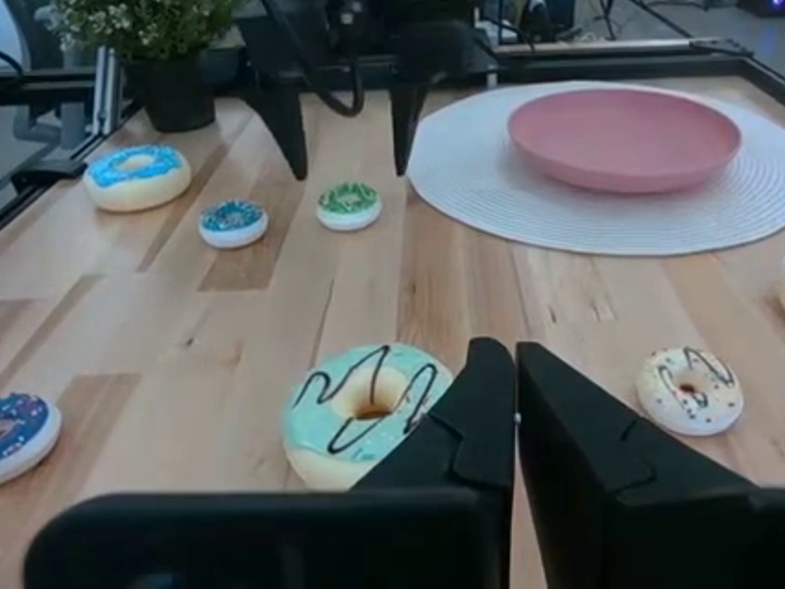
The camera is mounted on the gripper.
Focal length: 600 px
Query: Left/right offset of the donut seen at <350, 204> with respect to the end effector? No need to be exact. Say it as you would aloud.
Result: Left nine centimetres
Query: fingertips to the donut seen at <350, 204>, forward component along the approach axis only? No need to be exact. Say it as you would aloud.
Result: Thirty-four centimetres
